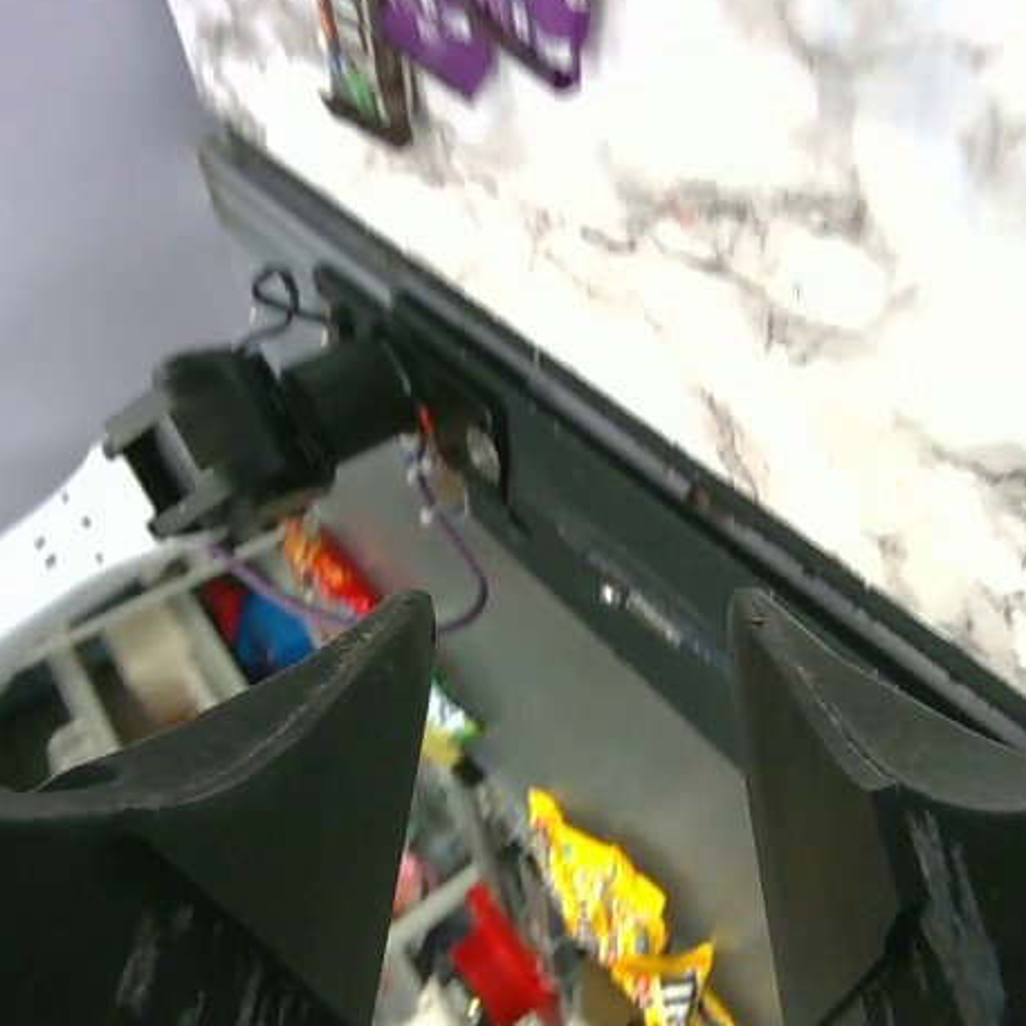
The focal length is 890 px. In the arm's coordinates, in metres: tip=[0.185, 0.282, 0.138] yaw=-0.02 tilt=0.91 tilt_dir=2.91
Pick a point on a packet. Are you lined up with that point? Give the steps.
Packet: at (432, 28)
Going straight down, the gripper lands at: (996, 357)
Error right in the picture ≈ -0.221 m
Error up in the picture ≈ 0.037 m
Picture right, in the arm's axes = (cos(yaw), sin(yaw)) = (cos(-0.02), sin(-0.02)) = (1.000, -0.020)
Picture up, in the arm's axes = (-sin(yaw), cos(yaw)) = (0.020, 1.000)
Move = error right * picture right + error up * picture up = -0.221 * (1.000, -0.020) + 0.037 * (0.020, 1.000) = (-0.220, 0.041) m
Goal = tip + move = (0.185, 0.282) + (-0.220, 0.041) = (-0.035, 0.323) m
Length of the move = sqrt((-0.220)^2 + 0.041^2) = 0.224 m
Lined up (within 0.02 m)? 0.224 >= 0.02, so no
